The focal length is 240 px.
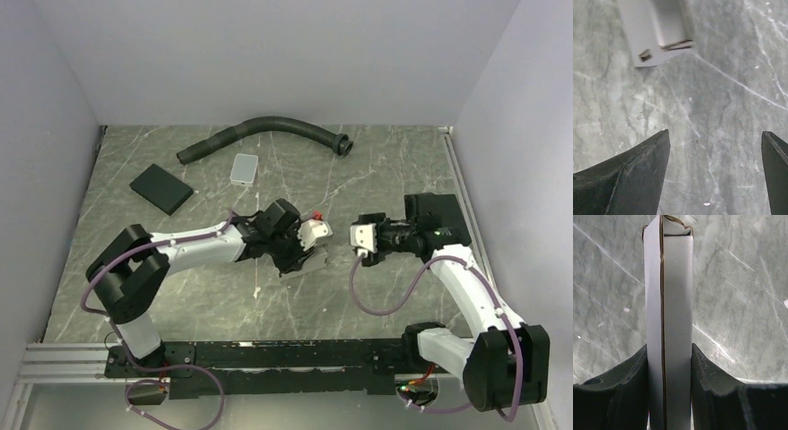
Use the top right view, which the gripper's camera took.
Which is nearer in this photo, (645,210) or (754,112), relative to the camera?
(645,210)

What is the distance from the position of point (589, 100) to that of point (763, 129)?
217 millimetres

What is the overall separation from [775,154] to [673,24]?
0.396 ft

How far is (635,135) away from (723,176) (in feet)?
0.400

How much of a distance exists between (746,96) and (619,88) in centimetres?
15.7

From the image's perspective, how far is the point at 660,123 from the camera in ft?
0.872

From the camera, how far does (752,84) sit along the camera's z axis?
0.311 meters

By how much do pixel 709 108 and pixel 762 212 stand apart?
0.564 feet

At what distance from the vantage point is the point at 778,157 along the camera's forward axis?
9.8cm

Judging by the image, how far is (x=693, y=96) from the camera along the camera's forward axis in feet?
0.917

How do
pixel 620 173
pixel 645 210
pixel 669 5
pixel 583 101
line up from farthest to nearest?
pixel 583 101 > pixel 669 5 > pixel 645 210 > pixel 620 173

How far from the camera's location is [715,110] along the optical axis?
291mm

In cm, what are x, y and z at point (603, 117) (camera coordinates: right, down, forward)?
(-7.2, 0.9, 24.6)

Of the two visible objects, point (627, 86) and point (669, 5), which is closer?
point (669, 5)

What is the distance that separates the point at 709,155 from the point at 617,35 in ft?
0.548

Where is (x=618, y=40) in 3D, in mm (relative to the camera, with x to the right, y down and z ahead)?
(-60, -66, 249)

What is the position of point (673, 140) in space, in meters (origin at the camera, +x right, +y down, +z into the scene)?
(-0.007, 0.037, 0.272)

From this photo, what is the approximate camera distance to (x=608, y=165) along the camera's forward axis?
0.334 ft

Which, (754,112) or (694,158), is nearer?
(694,158)

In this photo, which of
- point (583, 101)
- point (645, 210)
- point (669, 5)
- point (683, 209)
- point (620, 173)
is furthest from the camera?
point (683, 209)

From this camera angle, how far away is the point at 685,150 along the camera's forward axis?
0.910ft

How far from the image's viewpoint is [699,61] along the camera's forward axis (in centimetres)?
28.2

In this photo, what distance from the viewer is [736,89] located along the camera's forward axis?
0.301 metres
